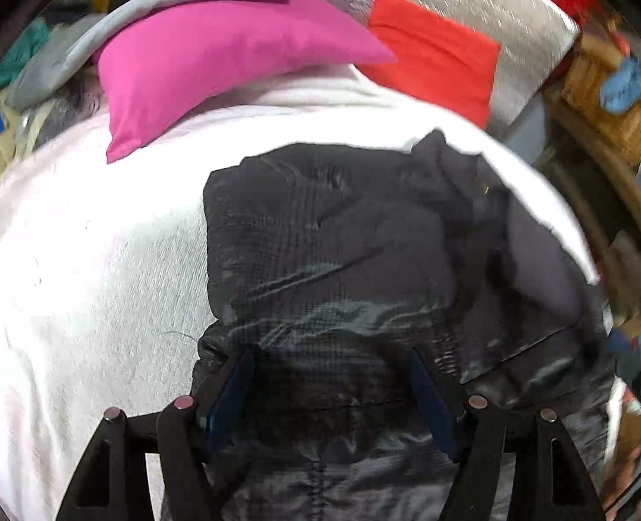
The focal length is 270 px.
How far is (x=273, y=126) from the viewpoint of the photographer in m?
0.298

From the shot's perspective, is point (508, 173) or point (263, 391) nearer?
point (263, 391)

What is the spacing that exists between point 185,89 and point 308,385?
1.053 feet

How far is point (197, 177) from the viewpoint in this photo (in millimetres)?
223

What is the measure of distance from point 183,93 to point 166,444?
327 millimetres

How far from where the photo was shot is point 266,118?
30.6 centimetres

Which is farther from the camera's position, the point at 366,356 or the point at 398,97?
the point at 398,97

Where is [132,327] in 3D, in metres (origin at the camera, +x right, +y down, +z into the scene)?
(-0.128, 0.043, 0.142)

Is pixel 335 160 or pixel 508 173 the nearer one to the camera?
pixel 335 160

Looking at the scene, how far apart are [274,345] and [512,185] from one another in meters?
0.511

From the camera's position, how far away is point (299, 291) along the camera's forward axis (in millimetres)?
142

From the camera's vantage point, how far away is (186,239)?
7.36 inches

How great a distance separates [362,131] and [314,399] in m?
0.338

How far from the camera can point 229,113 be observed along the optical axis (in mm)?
305

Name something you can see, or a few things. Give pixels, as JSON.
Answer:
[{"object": "pink pillow", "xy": [212, 63]}, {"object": "white blanket", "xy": [91, 265]}, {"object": "red pillow", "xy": [436, 58]}, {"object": "black jacket", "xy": [363, 252]}]

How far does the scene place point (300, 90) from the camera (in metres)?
0.359

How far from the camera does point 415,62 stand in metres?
0.507

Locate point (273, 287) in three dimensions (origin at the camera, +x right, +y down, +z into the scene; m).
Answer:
(-0.026, 0.015, 0.142)
